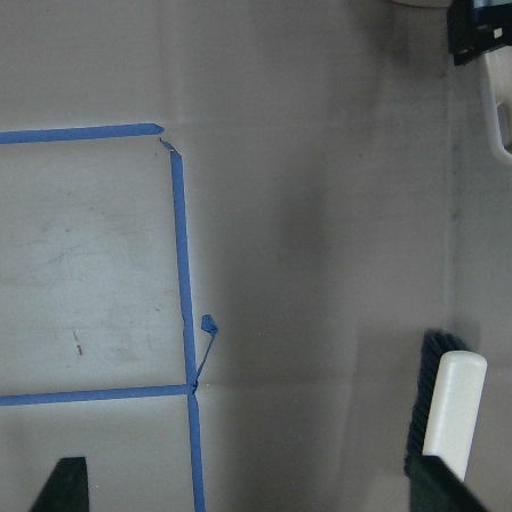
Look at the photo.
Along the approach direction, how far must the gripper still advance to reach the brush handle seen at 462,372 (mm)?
approximately 277 mm

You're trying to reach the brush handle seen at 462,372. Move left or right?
right

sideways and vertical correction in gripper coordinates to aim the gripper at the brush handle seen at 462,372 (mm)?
right: 193 mm, then down: 53 mm

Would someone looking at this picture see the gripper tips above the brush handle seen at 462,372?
no

